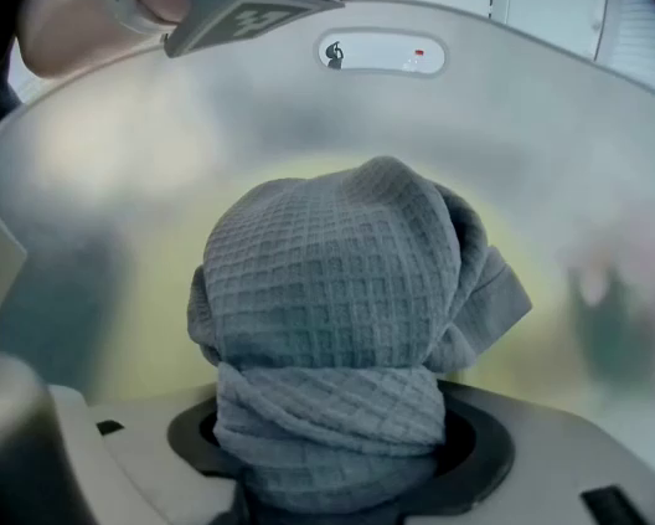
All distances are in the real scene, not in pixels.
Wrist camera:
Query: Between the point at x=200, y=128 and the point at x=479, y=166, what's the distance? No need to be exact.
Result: roughly 34 inches
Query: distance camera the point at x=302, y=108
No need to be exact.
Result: roughly 20 inches
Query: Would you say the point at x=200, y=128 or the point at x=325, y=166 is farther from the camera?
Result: the point at x=200, y=128
